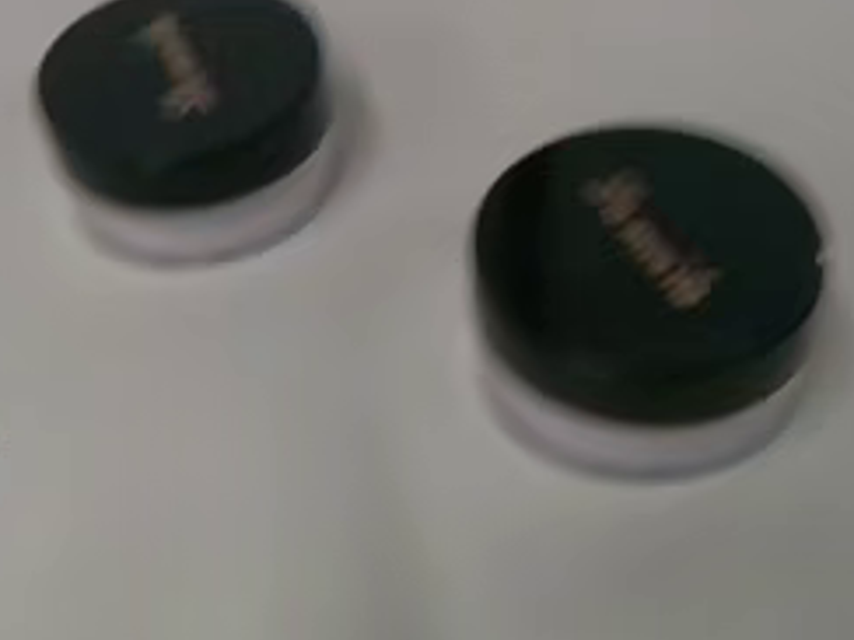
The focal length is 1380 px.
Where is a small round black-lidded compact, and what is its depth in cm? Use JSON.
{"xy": [649, 264], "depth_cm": 20.2}
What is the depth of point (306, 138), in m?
0.241
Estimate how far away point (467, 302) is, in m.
0.229
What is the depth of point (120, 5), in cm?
26.1
